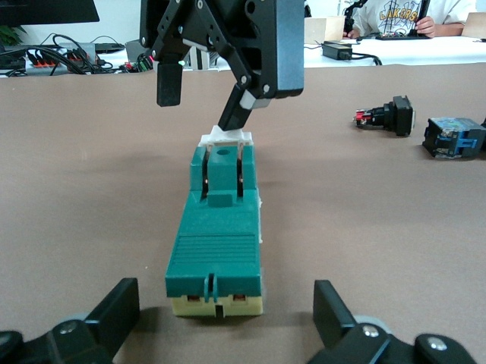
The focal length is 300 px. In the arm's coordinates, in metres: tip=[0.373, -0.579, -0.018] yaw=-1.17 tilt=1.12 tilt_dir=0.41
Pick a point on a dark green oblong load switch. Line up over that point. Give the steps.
Dark green oblong load switch: pixel (216, 242)
Spot straight below the gripper: (226, 296)
Gap right in the picture ≈ -0.004 m
Gap up in the picture ≈ 0.002 m
Picture right, in the arm's axes = (cos(yaw), sin(yaw)) = (cos(-1.17), sin(-1.17)) = (0.390, -0.921)
Picture up, in the arm's axes = (-sin(yaw), cos(yaw)) = (0.921, 0.390)
Move = gap right × picture right + gap up × picture up = -0.004 × (0.390, -0.921) + 0.002 × (0.921, 0.390) = (0.000, 0.004) m
Goal = tip + move = (0.373, -0.579) + (0.000, 0.004) = (0.373, -0.575) m
Length of the move = √(0.000² + 0.004²) = 0.004 m
Lined up before moving (within 0.02 m)? 0.004 < 0.02, so yes
